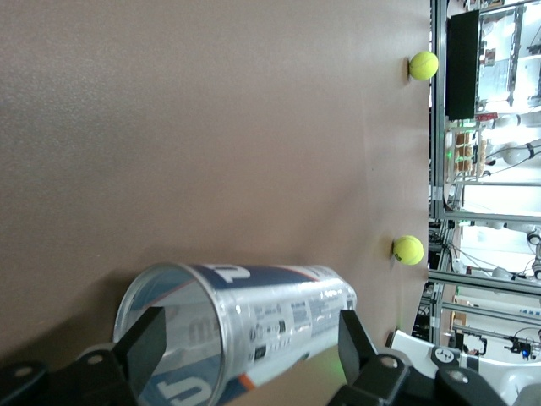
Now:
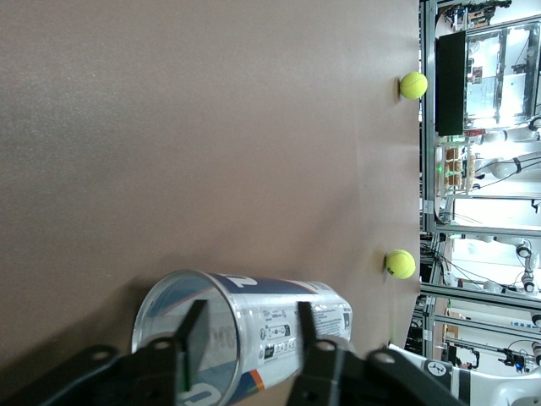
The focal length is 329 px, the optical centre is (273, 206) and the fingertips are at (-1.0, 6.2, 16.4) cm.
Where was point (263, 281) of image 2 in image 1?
[258, 271]
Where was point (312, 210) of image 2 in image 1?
[317, 194]
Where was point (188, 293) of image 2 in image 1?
[172, 285]
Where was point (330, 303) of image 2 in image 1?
[332, 290]
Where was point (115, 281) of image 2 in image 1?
[105, 271]
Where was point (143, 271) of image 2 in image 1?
[134, 261]
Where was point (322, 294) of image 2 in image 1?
[324, 281]
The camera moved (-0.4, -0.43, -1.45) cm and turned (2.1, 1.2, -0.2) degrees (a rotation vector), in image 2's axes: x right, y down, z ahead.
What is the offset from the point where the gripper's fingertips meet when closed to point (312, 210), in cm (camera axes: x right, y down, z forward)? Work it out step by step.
Match in image 1: (317, 194)
Lens distortion: small
Without the rotation = (317, 194) rotated by (-2.1, -1.2, 0.2) degrees = (310, 206)
Disparity in y = 206 - 210 = -4 px, too small to triangulate
Depth by eye ≈ 39.8 cm
Right of the camera = (x - centre x) * depth / focal length = (312 - 273) * 39.8 / 329 = 4.7 cm
Down from the camera = (y - centre y) * depth / focal length = (210 - 206) * 39.8 / 329 = 0.5 cm
Offset = (right, down, depth) - fingertips = (4.7, 0.5, 39.8) - (-1.0, 6.2, 16.4) = (5.7, -5.7, 23.4) cm
If I closed now, would that point be between the fingertips? no
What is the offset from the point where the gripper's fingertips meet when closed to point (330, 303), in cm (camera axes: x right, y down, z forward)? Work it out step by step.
Match in image 1: (332, 290)
Lens distortion: small
Without the rotation = (332, 290) rotated by (-2.1, -1.2, 0.2) degrees = (325, 303)
Disparity in x = 325 - 330 = -5 px, too small to triangulate
Depth by eye ≈ 24.8 cm
Right of the camera = (x - centre x) * depth / focal length = (330 - 273) * 24.8 / 329 = 4.3 cm
Down from the camera = (y - centre y) * depth / focal length = (303 - 206) * 24.8 / 329 = 7.3 cm
Offset = (right, down, depth) - fingertips = (4.3, 7.3, 24.8) - (-1.0, 6.2, 16.4) = (5.3, 1.1, 8.4) cm
If I closed now, would that point be between the fingertips? no
